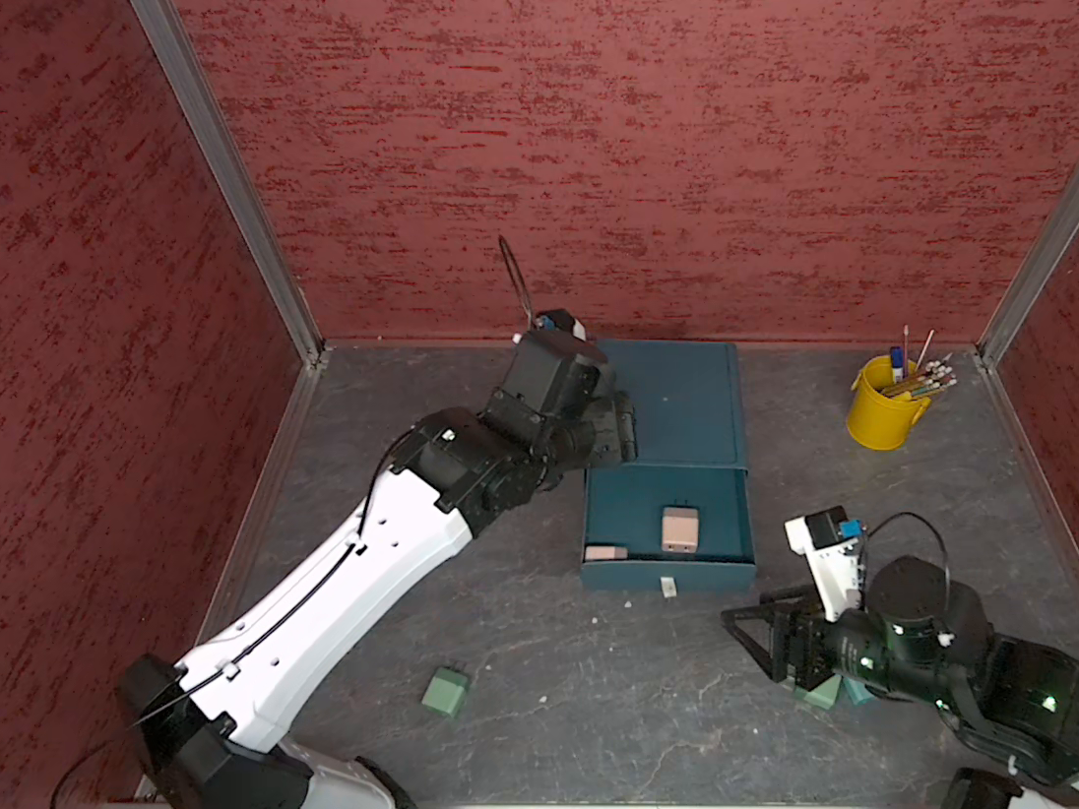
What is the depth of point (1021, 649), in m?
0.53
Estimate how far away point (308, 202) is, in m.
1.06
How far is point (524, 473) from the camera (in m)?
0.51
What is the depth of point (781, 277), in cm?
115.8
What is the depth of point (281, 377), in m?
1.19
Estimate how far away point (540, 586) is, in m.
0.95
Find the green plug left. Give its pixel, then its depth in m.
(447, 692), 0.842 m
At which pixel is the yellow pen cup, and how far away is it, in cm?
(879, 420), 105.9 cm
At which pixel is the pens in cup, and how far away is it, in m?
(921, 375), 0.972 m
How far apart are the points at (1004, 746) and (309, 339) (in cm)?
115.5
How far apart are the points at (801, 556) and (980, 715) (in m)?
0.18
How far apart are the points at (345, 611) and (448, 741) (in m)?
0.48
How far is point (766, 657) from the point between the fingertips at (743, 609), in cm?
6.8
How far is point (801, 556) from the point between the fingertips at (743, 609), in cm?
10.2
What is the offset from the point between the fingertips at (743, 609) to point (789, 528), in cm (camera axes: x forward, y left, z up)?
-5.6, -3.1, 8.8
